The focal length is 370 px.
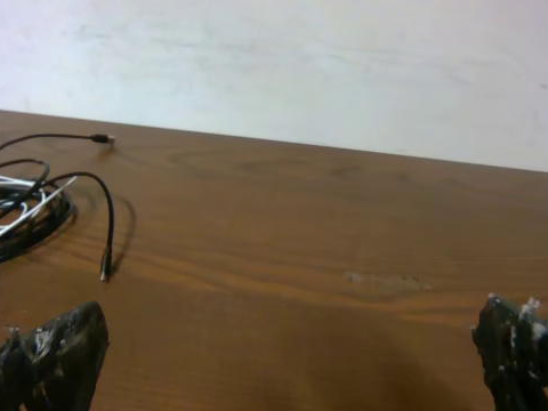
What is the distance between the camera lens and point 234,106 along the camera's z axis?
0.606 metres

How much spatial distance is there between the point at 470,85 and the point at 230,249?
42.9 cm

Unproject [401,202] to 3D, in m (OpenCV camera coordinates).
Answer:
(0.165, -0.004, 0.475)

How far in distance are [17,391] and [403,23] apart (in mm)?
572

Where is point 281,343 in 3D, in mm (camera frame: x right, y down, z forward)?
(6, 107, 288)

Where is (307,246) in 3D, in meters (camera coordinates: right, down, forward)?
(0.036, 0.043, 0.392)

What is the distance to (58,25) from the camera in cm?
58.8

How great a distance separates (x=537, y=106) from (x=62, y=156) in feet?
2.289

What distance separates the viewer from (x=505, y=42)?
49.9 centimetres

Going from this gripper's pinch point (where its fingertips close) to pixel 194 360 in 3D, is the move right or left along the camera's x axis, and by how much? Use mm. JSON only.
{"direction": "left", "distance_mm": 60}

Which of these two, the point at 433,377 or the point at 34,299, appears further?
the point at 34,299

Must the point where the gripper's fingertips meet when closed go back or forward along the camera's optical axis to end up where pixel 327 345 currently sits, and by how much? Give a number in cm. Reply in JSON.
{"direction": "forward", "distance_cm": 19.4}

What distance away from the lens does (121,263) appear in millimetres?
357

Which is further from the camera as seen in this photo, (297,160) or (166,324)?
(297,160)

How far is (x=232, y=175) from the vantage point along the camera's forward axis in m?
0.515

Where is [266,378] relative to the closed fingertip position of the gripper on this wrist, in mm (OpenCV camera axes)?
(-8, 88, 168)

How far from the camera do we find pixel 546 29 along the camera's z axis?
1.584 feet

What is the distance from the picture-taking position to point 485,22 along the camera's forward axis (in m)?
0.490

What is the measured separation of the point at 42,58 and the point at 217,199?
0.423 m

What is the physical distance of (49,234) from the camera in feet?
1.267

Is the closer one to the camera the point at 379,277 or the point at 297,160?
the point at 379,277

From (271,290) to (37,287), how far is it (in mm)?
204

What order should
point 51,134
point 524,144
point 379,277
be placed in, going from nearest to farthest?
1. point 379,277
2. point 524,144
3. point 51,134

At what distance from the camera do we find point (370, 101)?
567 millimetres

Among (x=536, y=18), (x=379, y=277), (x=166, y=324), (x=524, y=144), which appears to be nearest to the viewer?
(x=166, y=324)

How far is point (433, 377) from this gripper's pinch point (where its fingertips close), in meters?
0.228

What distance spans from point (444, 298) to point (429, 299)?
0.049ft
